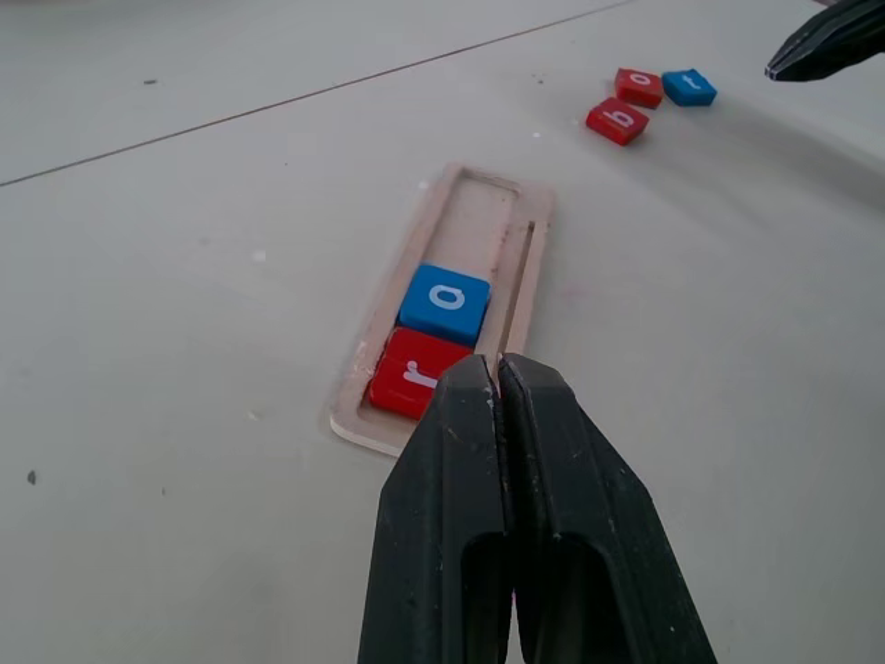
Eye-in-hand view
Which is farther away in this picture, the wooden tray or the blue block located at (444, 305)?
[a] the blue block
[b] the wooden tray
b
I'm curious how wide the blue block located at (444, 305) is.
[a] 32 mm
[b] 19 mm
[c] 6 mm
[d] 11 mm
a
